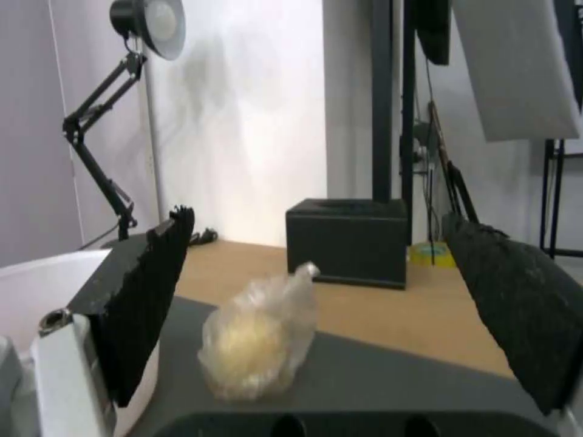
Query: In terms of distance to the camera, which is greater: the surface at (425,300) or the surface at (256,28)?
Result: That would be the surface at (256,28).
Query: Assess if the surface at (443,378) is at a larger distance from the camera than the surface at (47,141).
Result: Nope.
Query: please estimate depth for the surface at (422,381)
Result: About 0.302 m from the camera.
Query: So how far away from us is the surface at (511,152) in this picture?
Result: I'd say 2.377 m.
